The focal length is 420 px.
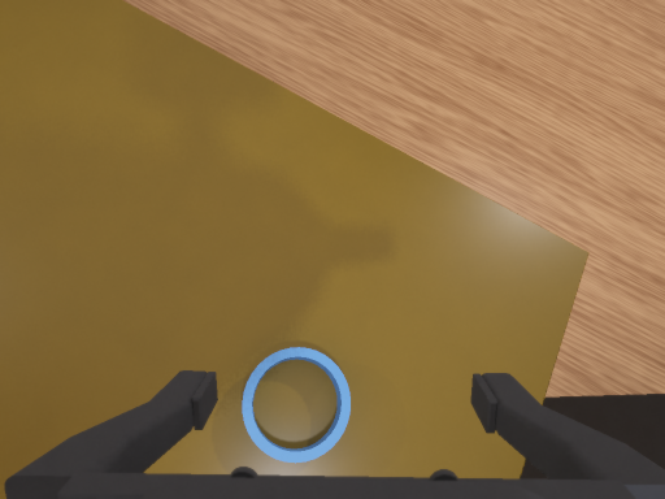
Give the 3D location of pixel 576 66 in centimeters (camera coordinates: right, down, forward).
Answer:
(82.8, -62.0, 143.9)

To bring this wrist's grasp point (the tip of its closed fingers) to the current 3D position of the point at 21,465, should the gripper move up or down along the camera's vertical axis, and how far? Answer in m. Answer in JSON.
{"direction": "down", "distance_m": 0.132}

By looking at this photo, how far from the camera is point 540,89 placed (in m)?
1.38

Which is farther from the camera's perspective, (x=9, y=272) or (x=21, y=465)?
(x=9, y=272)

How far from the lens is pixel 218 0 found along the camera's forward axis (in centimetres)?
131.8

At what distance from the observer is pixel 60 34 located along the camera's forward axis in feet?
1.58

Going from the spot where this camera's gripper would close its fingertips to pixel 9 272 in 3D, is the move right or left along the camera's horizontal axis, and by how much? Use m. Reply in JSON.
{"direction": "left", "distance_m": 0.298}

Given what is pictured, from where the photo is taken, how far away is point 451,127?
1.27 meters

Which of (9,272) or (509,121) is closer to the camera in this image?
(9,272)

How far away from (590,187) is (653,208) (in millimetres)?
206

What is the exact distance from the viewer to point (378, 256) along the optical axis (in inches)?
17.46

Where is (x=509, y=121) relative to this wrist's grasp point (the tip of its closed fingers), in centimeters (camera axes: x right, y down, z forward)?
(54.8, -43.8, 119.1)

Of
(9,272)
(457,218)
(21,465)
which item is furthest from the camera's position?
(457,218)

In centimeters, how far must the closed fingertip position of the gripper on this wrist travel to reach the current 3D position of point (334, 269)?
30.8

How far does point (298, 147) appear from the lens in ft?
1.56

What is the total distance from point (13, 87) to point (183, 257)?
0.879 feet

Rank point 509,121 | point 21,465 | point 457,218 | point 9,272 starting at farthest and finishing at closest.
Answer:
point 509,121
point 457,218
point 9,272
point 21,465

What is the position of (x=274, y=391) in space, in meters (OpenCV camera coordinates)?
(-0.052, 0.129, 0.384)

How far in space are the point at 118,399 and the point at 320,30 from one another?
4.191 feet

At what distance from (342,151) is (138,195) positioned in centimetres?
22.2

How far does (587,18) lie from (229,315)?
1768 millimetres

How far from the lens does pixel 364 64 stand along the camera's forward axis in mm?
1312

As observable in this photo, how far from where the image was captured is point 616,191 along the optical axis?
1.28 meters

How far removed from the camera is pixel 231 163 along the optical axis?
1.499 feet

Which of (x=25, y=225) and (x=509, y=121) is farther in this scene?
(x=509, y=121)

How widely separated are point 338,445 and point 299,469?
3.9cm

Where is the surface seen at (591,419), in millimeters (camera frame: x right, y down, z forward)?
(503, 329, 823)
